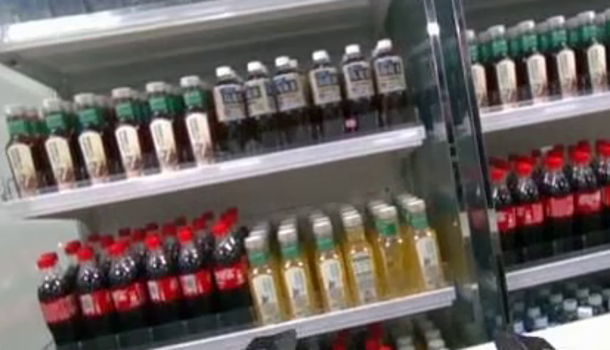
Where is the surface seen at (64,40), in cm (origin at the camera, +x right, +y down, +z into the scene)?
(-50.6, -28.1, 113.6)

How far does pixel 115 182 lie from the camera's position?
1.064m

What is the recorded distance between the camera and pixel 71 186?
3.574 feet

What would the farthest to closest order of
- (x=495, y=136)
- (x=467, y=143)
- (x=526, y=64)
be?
(x=495, y=136) → (x=526, y=64) → (x=467, y=143)

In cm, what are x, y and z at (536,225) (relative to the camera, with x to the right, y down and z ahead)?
(52.8, 11.3, 104.8)

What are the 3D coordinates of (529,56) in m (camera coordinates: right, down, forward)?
(0.516, -0.272, 1.090)

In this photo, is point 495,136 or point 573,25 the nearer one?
point 573,25

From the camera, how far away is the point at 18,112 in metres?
1.102

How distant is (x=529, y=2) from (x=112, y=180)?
3.853ft

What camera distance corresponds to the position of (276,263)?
1.085m

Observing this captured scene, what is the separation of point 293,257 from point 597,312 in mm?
727

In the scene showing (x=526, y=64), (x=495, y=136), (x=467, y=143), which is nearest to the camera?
(x=467, y=143)

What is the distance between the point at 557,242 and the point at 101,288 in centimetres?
100.6

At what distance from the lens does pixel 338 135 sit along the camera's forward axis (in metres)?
1.091

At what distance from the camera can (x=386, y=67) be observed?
1.084 metres

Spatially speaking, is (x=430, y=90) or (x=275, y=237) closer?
(x=430, y=90)

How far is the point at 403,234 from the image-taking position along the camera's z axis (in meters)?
1.102

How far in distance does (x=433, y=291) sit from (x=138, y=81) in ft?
3.143

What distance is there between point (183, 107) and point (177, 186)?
6.83 inches

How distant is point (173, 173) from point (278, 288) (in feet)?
1.083

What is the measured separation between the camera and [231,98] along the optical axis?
1083mm

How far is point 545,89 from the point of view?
1.086 m
